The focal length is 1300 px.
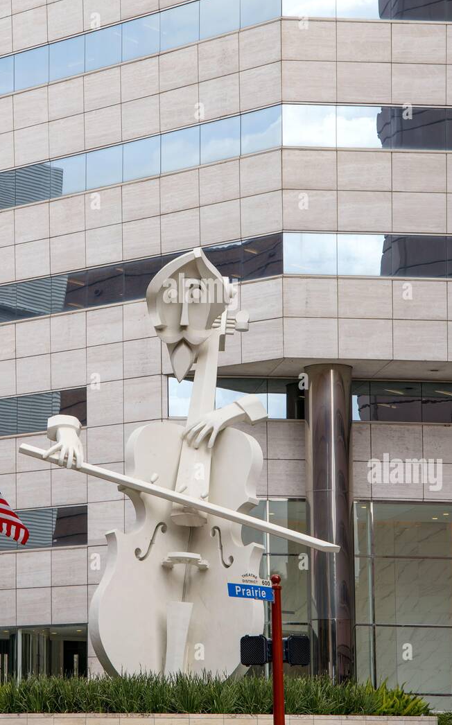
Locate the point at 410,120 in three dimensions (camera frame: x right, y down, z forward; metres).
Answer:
(4.91, -6.43, 34.52)

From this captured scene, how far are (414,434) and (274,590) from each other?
65.8 ft

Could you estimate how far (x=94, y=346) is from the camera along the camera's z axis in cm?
3743

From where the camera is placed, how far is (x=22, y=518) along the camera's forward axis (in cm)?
3838

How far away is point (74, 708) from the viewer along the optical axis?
64.0ft

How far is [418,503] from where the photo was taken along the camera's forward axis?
115 feet

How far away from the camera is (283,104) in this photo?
34.2 meters

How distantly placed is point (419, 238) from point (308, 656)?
814 inches

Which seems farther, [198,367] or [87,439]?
[87,439]

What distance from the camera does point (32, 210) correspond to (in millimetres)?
39211

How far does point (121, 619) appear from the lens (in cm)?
1970

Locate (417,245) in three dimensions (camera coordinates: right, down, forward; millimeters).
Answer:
(5025, -3063, 34124)

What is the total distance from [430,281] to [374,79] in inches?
221

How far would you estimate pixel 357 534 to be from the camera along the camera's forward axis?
34536 millimetres

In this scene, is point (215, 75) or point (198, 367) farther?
point (215, 75)

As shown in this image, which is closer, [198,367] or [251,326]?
[198,367]

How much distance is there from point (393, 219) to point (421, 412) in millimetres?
5344

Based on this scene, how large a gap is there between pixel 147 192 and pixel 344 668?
14.1m

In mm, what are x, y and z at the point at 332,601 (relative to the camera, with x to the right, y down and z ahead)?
(2685, 6027, 33094)

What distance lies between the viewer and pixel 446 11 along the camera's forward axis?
34.8 metres

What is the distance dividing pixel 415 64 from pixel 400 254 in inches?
204
